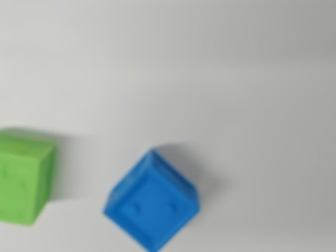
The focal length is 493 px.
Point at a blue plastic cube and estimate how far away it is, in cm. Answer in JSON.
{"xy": [152, 201], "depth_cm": 37.3}
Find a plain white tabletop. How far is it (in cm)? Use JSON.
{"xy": [284, 63], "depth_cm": 39.4}
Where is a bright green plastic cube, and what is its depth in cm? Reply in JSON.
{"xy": [6, 179], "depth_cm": 36.7}
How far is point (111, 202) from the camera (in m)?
0.378
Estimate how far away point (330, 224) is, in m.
0.427
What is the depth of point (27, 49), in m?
0.395
